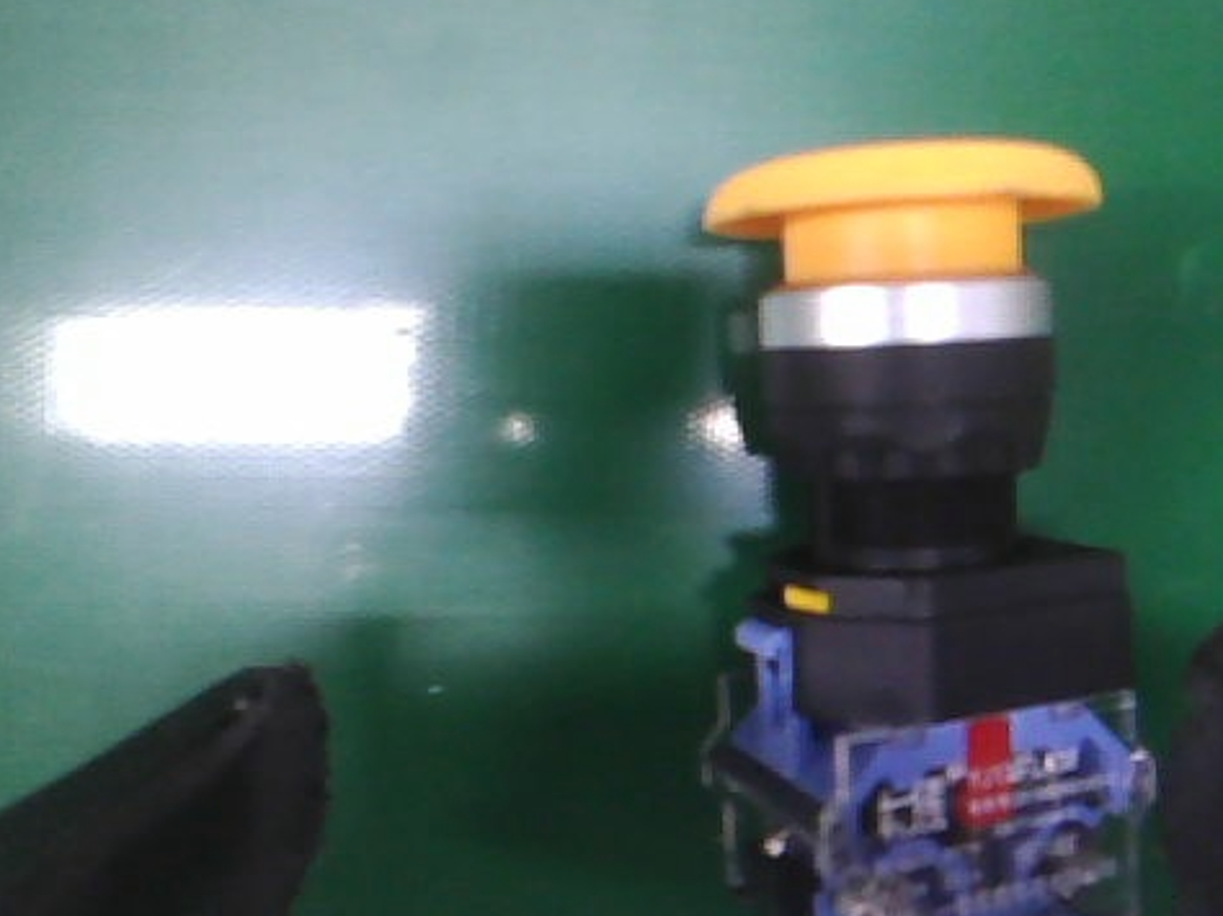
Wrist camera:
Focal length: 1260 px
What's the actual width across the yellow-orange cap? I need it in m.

0.012 m

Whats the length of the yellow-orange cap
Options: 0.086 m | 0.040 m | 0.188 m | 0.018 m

0.040 m

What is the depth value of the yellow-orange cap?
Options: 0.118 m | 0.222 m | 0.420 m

0.118 m

